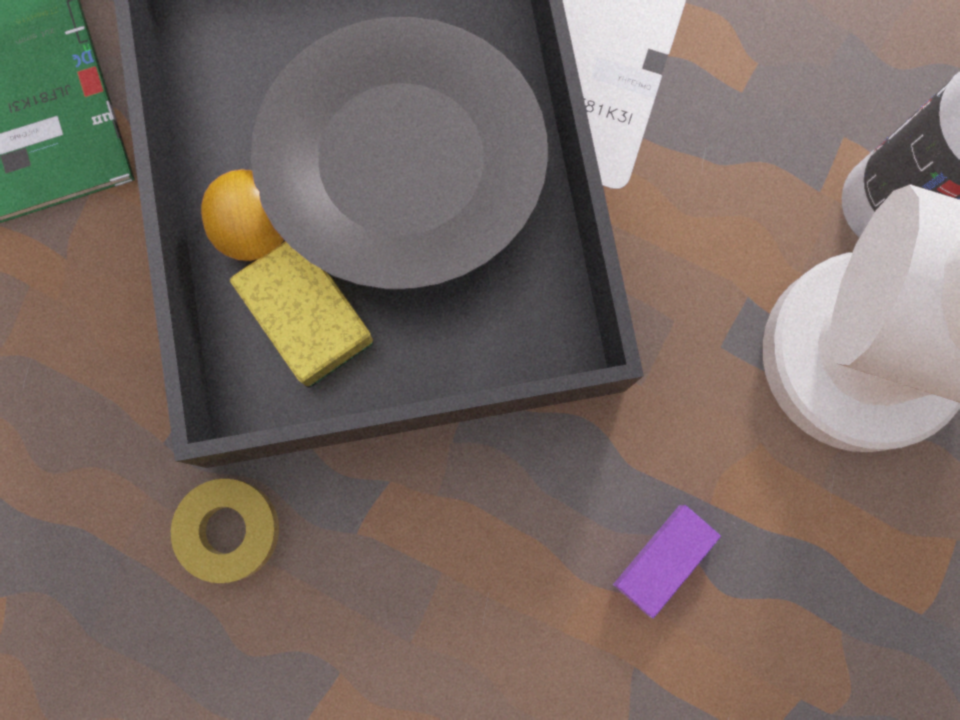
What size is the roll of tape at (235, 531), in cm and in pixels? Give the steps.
True size ≈ 7.2 cm
Opposite edges: (171, 531), (278, 531)
Size in the image = 278 − 171 = 107 px
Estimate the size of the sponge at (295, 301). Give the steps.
True size ≈ 9.2 cm
Opposite edges: (264, 255), (340, 366)
Size in the image = √((340 − 264)² + (366 − 255)²) = 135 px
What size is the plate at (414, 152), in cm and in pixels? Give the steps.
True size ≈ 20.0 cm
Opposite edges: (251, 152), (547, 152)
Size in the image = 547 − 251 = 296 px
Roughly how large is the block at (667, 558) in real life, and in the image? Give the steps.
True size ≈ 7.2 cm
Opposite edges: (632, 601), (701, 519)
Size in the image = √((701 − 632)² + (601 − 519)²) = 107 px
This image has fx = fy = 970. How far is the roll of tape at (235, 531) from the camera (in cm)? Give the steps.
Depth = focal length × true size / size in the image = 970 × 7.2 / 107 = 65.3 cm
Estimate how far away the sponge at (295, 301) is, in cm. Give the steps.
Depth = focal length × true size / size in the image = 970 × 9.2 / 135 = 66.1 cm
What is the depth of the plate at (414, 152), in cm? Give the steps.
Depth = focal length × true size / size in the image = 970 × 20.0 / 296 = 65.5 cm
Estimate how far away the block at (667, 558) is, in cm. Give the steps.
Depth = focal length × true size / size in the image = 970 × 7.2 / 107 = 65.3 cm
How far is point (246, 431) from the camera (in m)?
0.679
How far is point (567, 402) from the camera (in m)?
0.690
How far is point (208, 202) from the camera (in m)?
0.647
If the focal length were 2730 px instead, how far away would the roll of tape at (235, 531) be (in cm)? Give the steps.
Depth = focal length × true size / size in the image = 2730 × 7.2 / 107 = 183.7 cm
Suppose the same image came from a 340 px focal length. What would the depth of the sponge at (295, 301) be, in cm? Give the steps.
Depth = focal length × true size / size in the image = 340 × 9.2 / 135 = 23.2 cm
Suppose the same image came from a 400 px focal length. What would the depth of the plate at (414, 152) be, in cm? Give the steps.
Depth = focal length × true size / size in the image = 400 × 20.0 / 296 = 27.0 cm
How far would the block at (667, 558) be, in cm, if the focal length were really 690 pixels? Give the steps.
Depth = focal length × true size / size in the image = 690 × 7.2 / 107 = 46.4 cm
